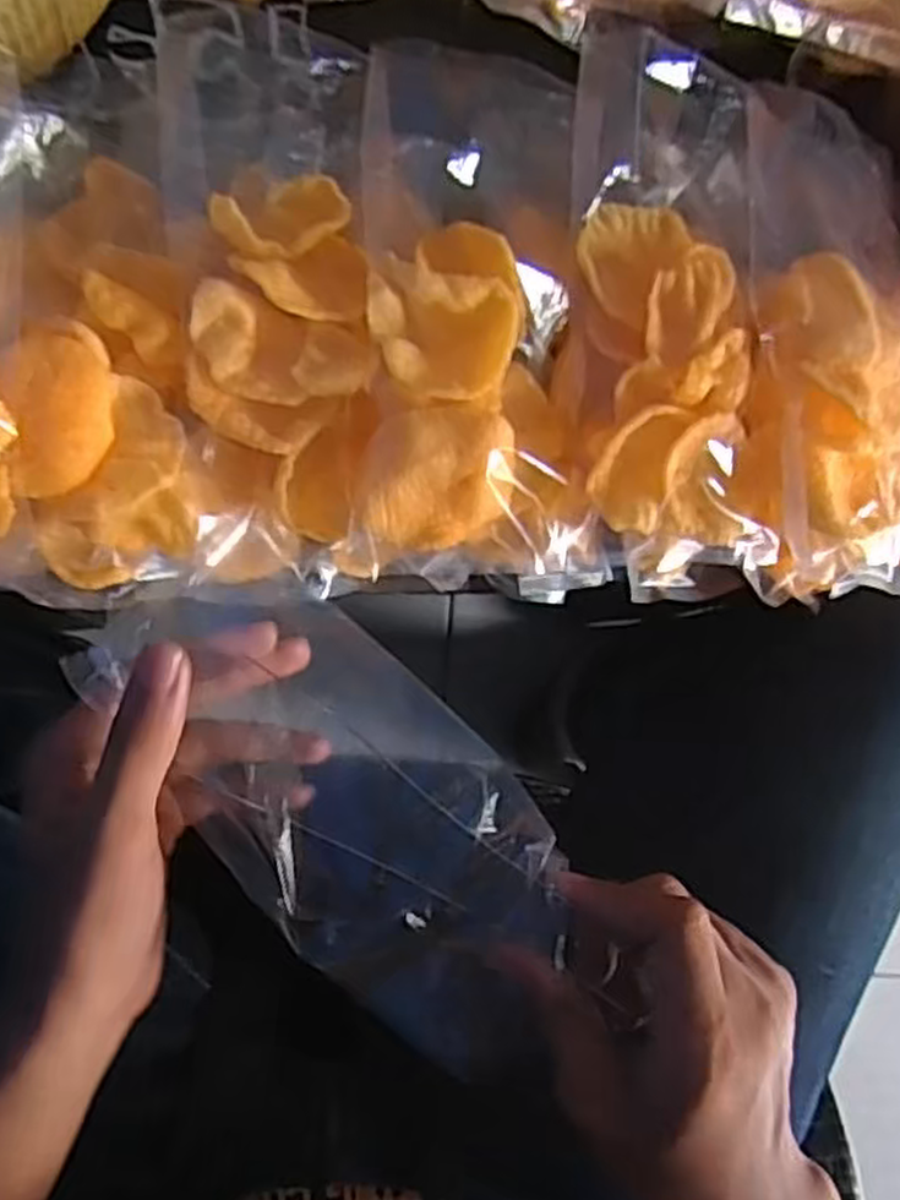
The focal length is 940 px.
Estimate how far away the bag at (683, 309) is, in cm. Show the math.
Edge pixels: (642, 24), (679, 596)
Physical span ≈ 24.1 cm
Span in pixels = √((679 − 642)² + (596 − 24)²) = 573 px
Distance from the camera = focal length × physical span ÷ span in pixels = 940 × 24.1 ÷ 573 = 39.5 cm
